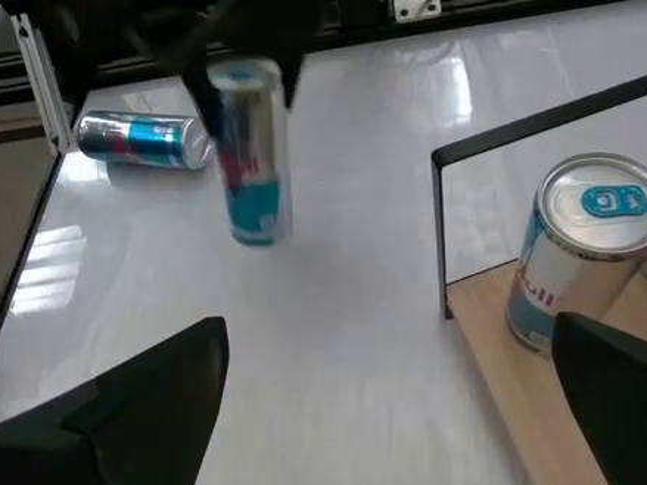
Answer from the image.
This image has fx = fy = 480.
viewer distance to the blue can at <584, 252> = 7.6 inches
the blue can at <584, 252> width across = 2.1 inches
